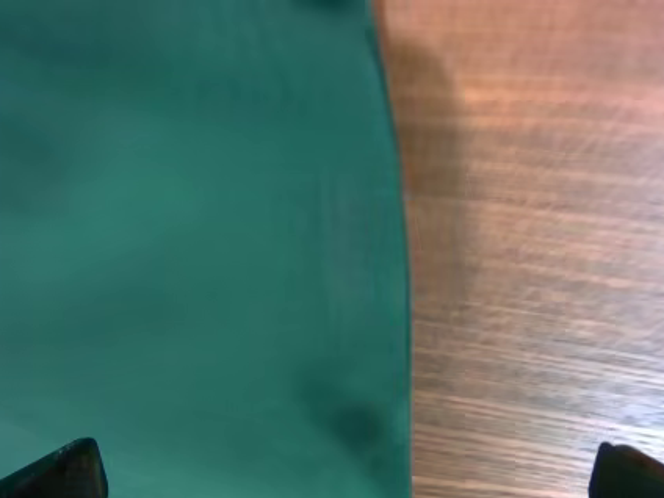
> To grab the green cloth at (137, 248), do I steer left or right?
left
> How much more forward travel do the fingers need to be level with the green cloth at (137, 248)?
approx. 8.0 cm
